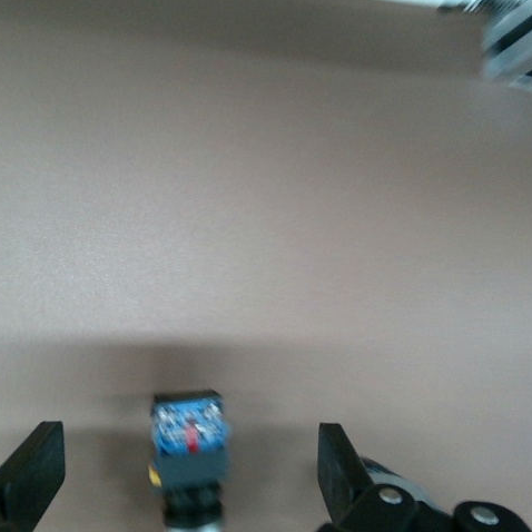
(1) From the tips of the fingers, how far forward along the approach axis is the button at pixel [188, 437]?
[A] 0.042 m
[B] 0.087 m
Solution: A
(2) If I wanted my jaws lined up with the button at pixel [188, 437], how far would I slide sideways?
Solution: 0.005 m to the left
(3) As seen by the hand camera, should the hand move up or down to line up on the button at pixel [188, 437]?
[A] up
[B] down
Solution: B
